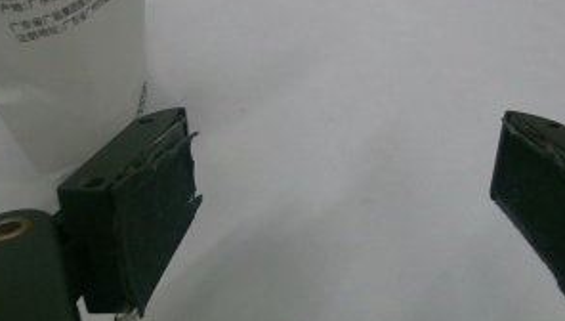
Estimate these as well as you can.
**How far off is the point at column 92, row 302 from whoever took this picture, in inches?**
3.0 inches.

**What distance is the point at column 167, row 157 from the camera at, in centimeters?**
8.8 centimeters.

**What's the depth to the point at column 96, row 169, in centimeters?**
7.5 centimeters.

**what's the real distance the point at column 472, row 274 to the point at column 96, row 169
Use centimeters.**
11.4 centimeters.

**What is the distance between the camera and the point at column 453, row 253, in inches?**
5.2 inches.

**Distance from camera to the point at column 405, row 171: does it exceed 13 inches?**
No.

